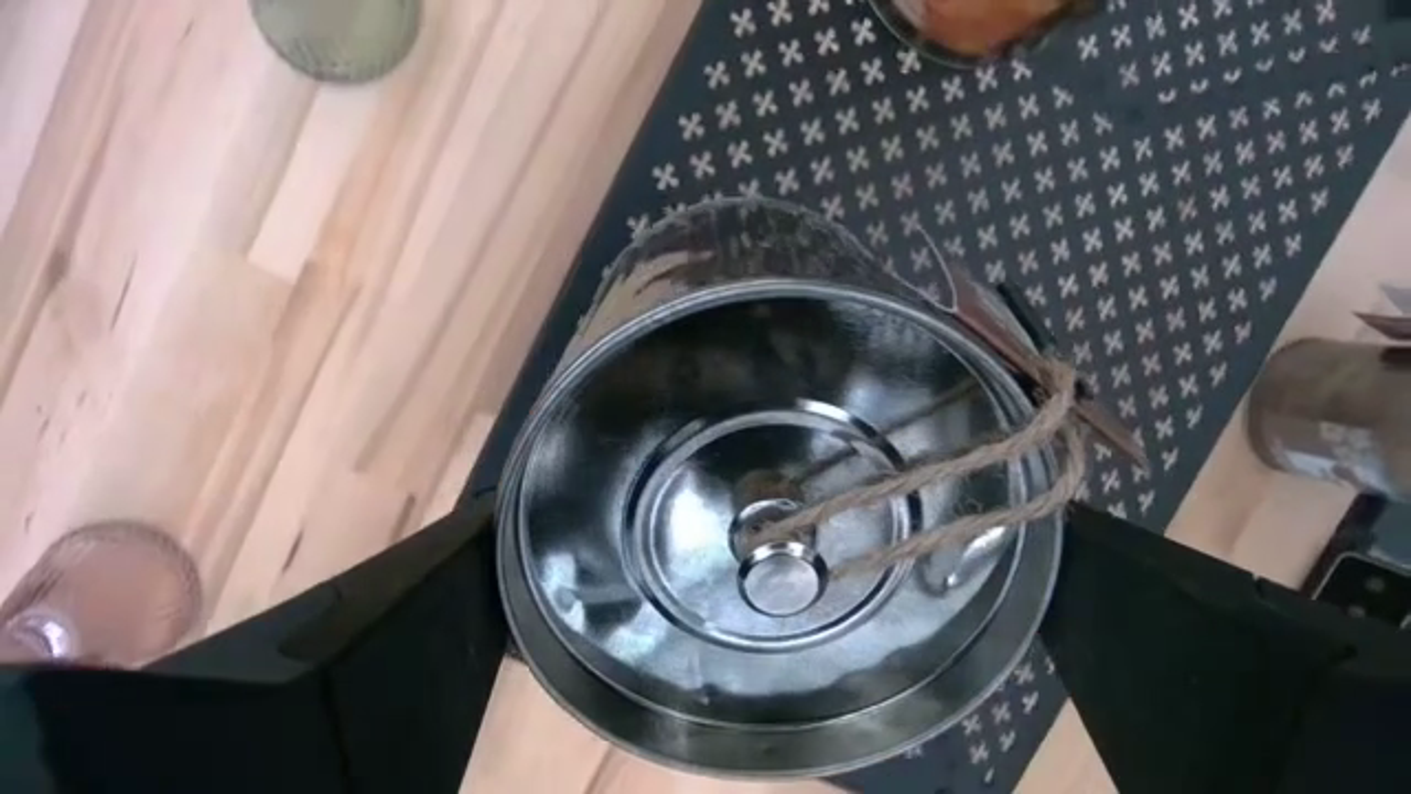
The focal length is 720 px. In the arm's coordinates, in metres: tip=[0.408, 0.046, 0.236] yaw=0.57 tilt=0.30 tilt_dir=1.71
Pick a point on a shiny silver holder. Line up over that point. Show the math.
Shiny silver holder: at (770, 550)
Where the gripper would land: (777, 528)
Offset right in the picture ≈ -0.004 m
Offset up in the picture ≈ 0.001 m
Picture right, in the arm's axes = (cos(yaw), sin(yaw)) = (cos(0.57), sin(0.57)) = (0.842, 0.540)
Picture up, in the arm's axes = (-sin(yaw), cos(yaw)) = (-0.540, 0.842)
Move = offset right * picture right + offset up * picture up = -0.004 * (0.842, 0.540) + 0.001 * (-0.540, 0.842) = (-0.004, -0.001) m
New position = tip + move = (0.408, 0.046) + (-0.004, -0.001) = (0.404, 0.045) m
Length of the move = sqrt((-0.004)^2 + (-0.001)^2) = 0.004 m
Already lined up (within 0.02 m)? 0.004 < 0.02, so yes
